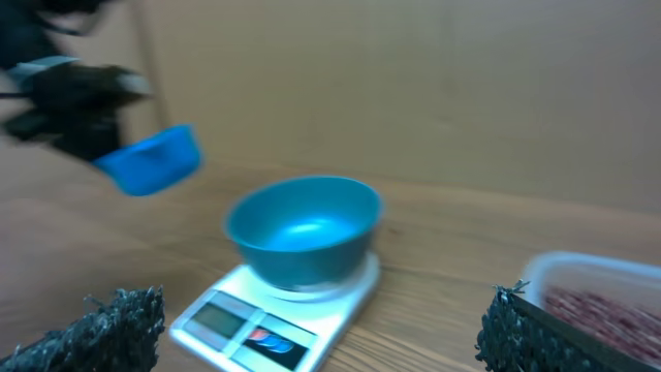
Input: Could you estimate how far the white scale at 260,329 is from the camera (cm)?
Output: Looks like 31.8 centimeters.
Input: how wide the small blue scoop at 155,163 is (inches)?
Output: Approximately 2.0 inches.
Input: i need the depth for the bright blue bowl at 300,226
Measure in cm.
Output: The bright blue bowl at 300,226 sits about 43.5 centimeters away.
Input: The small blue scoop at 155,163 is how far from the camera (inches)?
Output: That's 12.6 inches.
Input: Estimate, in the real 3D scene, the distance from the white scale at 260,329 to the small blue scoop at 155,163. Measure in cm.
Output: 18.7 centimeters
